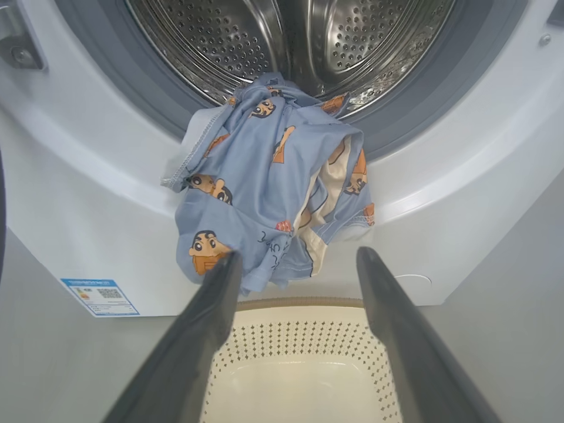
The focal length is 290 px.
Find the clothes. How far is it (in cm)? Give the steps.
Location: (299, 254)
Endpoints: (182, 199), (366, 162)
Size in the image = sqrt((366 - 182)**2 + (199 - 162)**2) = 188 px
Real size ~ 15.5 cm
Distance = focal length * real size / size in the image = 290 * 15.5 / 188 = 23.9 cm
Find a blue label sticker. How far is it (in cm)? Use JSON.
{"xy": [100, 296], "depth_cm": 36.2}
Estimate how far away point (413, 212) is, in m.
0.305
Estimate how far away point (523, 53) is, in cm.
21.4
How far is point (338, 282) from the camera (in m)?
0.394
